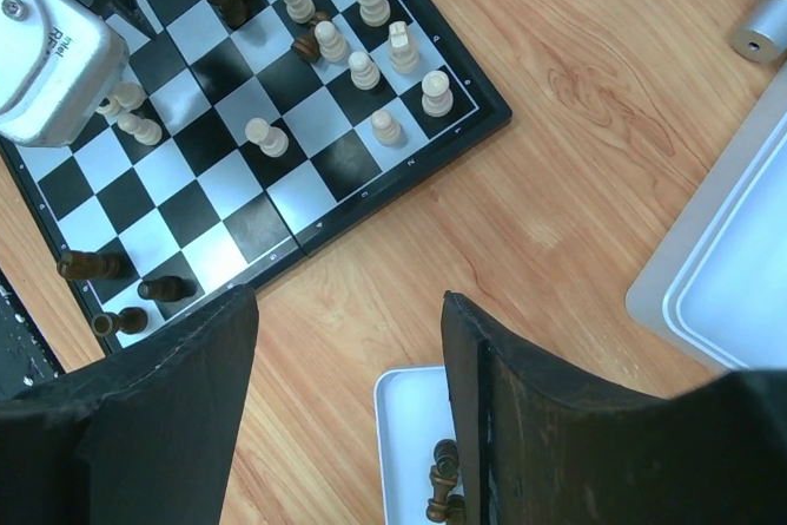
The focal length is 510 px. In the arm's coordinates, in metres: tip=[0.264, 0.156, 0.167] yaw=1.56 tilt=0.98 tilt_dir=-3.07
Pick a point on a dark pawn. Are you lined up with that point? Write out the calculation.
Dark pawn: at (110, 323)
Spot straight below the gripper: (395, 295)
Gap right in the picture ≈ -0.155 m
Gap up in the picture ≈ -0.015 m
Picture right, in the arm's axes = (cos(yaw), sin(yaw)) = (cos(1.56), sin(1.56)) = (0.011, 1.000)
Picture up, in the arm's axes = (-sin(yaw), cos(yaw)) = (-1.000, 0.011)
Move = gap right × picture right + gap up × picture up = -0.155 × (0.011, 1.000) + (-0.015) × (-1.000, 0.011) = (0.013, -0.155) m
Goal = tip + move = (0.264, 0.156) + (0.013, -0.155) = (0.277, 0.001) m
Distance to move = √(0.013² + (-0.155)²) = 0.156 m
Lined up (within 0.02 m)? 0.156 ≥ 0.02, so no
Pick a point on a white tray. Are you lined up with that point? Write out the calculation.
White tray: at (752, 289)
Spot straight below the gripper: (395, 295)
Gap right in the picture ≈ 0.191 m
Gap up in the picture ≈ 0.001 m
Picture right, in the arm's axes = (cos(yaw), sin(yaw)) = (cos(1.56), sin(1.56)) = (0.011, 1.000)
Picture up, in the arm's axes = (-sin(yaw), cos(yaw)) = (-1.000, 0.011)
Move = gap right × picture right + gap up × picture up = 0.191 × (0.011, 1.000) + 0.001 × (-1.000, 0.011) = (0.001, 0.191) m
Goal = tip + move = (0.264, 0.156) + (0.001, 0.191) = (0.265, 0.347) m
Distance to move = √(0.001² + 0.191²) = 0.191 m
Lined up (within 0.02 m)? 0.191 ≥ 0.02, so no
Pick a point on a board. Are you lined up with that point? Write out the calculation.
Board: at (215, 212)
Spot straight below the gripper: (395, 295)
Gap right in the picture ≈ -0.107 m
Gap up in the picture ≈ 0.050 m
Picture right, in the arm's axes = (cos(yaw), sin(yaw)) = (cos(1.56), sin(1.56)) = (0.011, 1.000)
Picture up, in the arm's axes = (-sin(yaw), cos(yaw)) = (-1.000, 0.011)
Move = gap right × picture right + gap up × picture up = -0.107 × (0.011, 1.000) + 0.050 × (-1.000, 0.011) = (-0.051, -0.106) m
Goal = tip + move = (0.264, 0.156) + (-0.051, -0.106) = (0.213, 0.050) m
Distance to move = √((-0.051)² + (-0.106)²) = 0.118 m
Lined up (within 0.02 m)? 0.118 ≥ 0.02, so no
